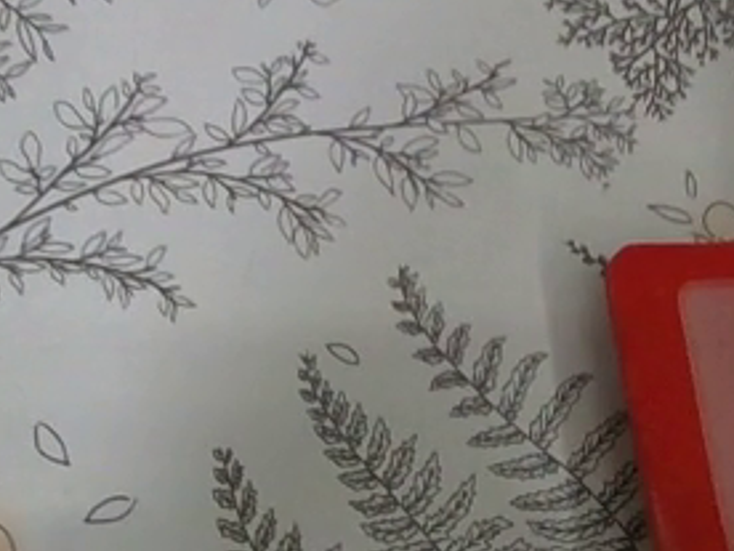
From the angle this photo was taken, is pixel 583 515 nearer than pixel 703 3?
Yes

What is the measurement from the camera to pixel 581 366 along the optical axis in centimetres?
16.3

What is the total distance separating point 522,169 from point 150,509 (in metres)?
0.077

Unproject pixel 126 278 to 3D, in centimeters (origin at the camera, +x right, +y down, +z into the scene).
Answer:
(-3.5, 0.0, 15.6)

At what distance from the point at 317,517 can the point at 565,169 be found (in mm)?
68

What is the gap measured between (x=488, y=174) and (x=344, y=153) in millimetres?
24

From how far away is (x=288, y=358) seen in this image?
0.515 feet

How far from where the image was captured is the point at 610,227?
16.9 centimetres

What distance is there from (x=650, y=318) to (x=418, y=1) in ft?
0.214

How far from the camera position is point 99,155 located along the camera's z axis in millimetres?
160

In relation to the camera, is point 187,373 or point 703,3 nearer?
point 187,373

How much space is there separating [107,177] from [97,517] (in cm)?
4.9

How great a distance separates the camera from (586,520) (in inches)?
6.21

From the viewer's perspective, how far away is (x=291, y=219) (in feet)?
0.530

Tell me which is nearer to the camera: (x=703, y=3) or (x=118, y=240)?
(x=118, y=240)

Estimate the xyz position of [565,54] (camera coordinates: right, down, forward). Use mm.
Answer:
(34, -38, 175)

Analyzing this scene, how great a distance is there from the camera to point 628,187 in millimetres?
171

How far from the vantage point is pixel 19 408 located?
0.150 metres

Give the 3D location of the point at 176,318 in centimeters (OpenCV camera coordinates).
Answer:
(-2.8, 0.6, 15.6)

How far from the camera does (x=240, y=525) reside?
151 mm

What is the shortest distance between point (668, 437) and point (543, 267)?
32 millimetres
